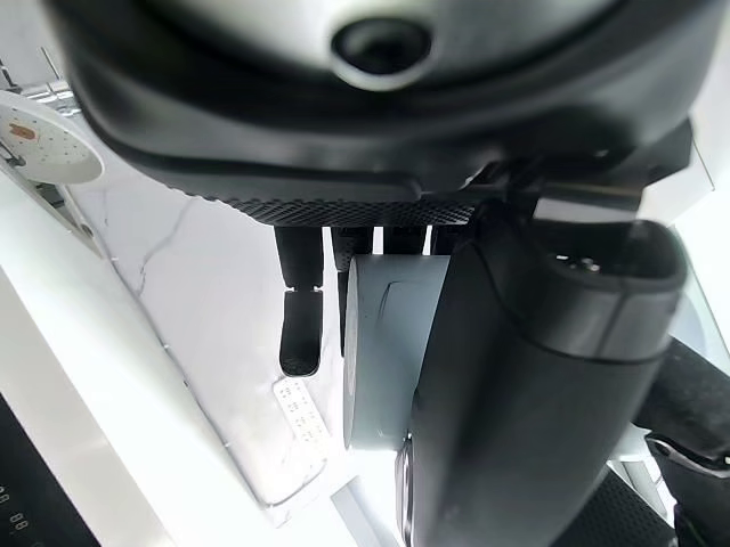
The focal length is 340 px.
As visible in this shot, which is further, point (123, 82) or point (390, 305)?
point (390, 305)

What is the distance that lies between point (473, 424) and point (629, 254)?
38 mm

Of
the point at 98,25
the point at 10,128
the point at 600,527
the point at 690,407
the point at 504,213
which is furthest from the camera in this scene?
the point at 10,128

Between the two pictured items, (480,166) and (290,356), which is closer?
(480,166)

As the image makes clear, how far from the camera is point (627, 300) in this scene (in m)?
0.047

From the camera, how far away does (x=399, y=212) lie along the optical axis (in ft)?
0.296

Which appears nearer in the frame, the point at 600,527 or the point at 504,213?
the point at 504,213

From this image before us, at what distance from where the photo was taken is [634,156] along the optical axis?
0.051 m

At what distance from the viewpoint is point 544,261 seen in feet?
0.168

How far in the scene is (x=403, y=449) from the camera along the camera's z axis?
10.2cm

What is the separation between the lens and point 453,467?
6.8 centimetres

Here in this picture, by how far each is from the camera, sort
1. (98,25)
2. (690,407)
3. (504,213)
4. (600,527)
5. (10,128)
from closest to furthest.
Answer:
(98,25) → (504,213) → (690,407) → (600,527) → (10,128)

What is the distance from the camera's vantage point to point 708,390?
94mm

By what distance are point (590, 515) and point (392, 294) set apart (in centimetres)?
10.5

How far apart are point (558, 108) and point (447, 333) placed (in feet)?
0.139

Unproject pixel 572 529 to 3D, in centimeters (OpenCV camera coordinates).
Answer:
(6.6, 8.4, 11.9)

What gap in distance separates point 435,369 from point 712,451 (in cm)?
8.9

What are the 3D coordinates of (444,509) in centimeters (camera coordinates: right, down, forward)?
(1.4, 4.8, 7.4)

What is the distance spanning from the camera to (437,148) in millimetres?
49

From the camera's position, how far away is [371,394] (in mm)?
103

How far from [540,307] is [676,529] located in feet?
0.419

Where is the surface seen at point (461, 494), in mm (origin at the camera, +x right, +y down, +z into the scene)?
(16, 41, 69)

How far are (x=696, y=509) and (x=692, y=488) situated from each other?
0.41 inches
